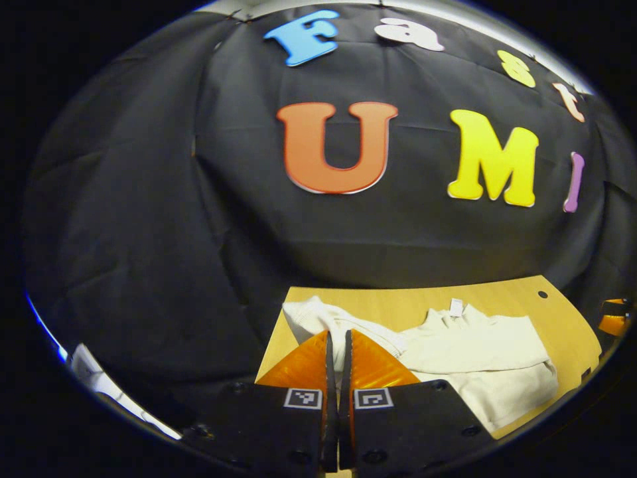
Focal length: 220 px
I need the actual distance from point (181,241) to the table at (517,295), not the on-screen one. In centimeters, please. Answer in JSON. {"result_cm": 114.7}
Tell me the distance from the viewpoint to the table at (517,295). In centimeters, please. Answer in JSON. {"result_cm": 49.9}
Give me the depth of point (255,95). In centimeters, please. Answer in JSON. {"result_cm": 47.0}
Depth reading at point (290,178)? In centimeters, please. Answer in JSON. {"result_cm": 57.0}
How far is point (273,333) from where the picture was taken? In centimeters, please. Answer in JSON. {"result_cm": 45.7}
What's the depth to point (181,241)? In centimeters, please. Answer in JSON. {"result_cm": 51.9}
Depth of point (245,180) from the viewer? In centimeters, please. Answer in JSON. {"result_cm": 56.4}
